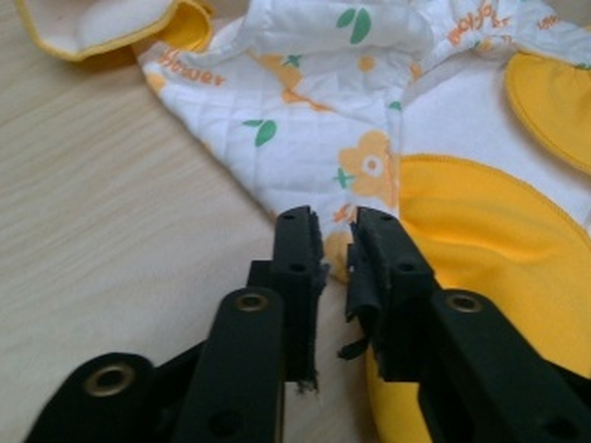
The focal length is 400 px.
Query: Please verify whether the lens is less than 0.06 m from the garment @ (351, 139). True or false?
Result: false
Query: Work out how far point (242, 139) is from the camera's viewpoint. (Unit: m) No need to be exact.
Result: 0.15 m
Query: What's the straight distance from the garment @ (351, 139) over to point (180, 98), in m? No need to be exact.
Result: 0.07 m
Query: what is distance between point (113, 28) and point (536, 143)
(Unit: m) No need to be exact.
Result: 0.18 m
Query: What depth does the camera see point (141, 63) at, in m? No need to be exact.
Result: 0.17 m
Query: From the viewpoint of this shot, is point (13, 45) under 0.3 m away? True or false?
Result: true
Query: Camera-to-point (113, 28) range, in m? No need to be exact.
Result: 0.16 m
